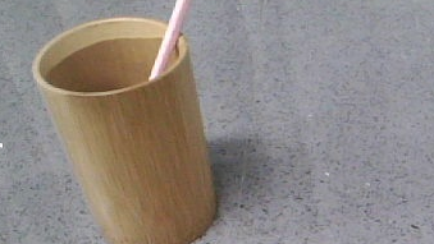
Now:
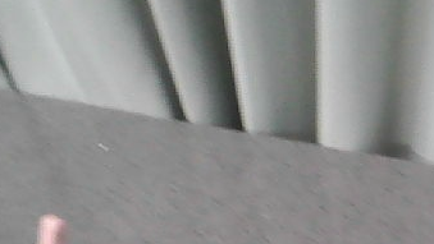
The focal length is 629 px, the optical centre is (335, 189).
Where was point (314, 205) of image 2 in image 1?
[48, 23]
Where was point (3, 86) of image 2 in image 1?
out of view
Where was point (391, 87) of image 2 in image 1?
out of view
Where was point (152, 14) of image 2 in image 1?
out of view
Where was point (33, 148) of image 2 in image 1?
out of view
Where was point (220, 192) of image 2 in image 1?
out of view
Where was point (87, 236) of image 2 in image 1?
out of view
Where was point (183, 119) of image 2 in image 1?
out of view
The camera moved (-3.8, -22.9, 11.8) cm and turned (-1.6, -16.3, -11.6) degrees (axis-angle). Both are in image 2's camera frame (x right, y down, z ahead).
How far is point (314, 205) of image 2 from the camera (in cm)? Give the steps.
Match in image 1: (48, 23)
Lens distortion: small
With the camera's turn undone = (48, 23) rotated by (1.6, 16.3, 11.6) degrees = (279, -16)
Disparity in y = -16 − 205 = -221 px
Pixels from centre = -16 − 189 = -205 px
Depth = (focal length × move down − pixels from centre × move ahead) ÷ disparity = (629 × (-22.9) − (-205) × 11.8) ÷ (-221) = (-14404.1 − (-2419)) ÷ (-221) = -11985.1 ÷ (-221) = 54.2 cm
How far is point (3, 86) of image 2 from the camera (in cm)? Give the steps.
Match in image 1: out of view, so can't triangulate
Estimated depth ≈ 70.0 cm
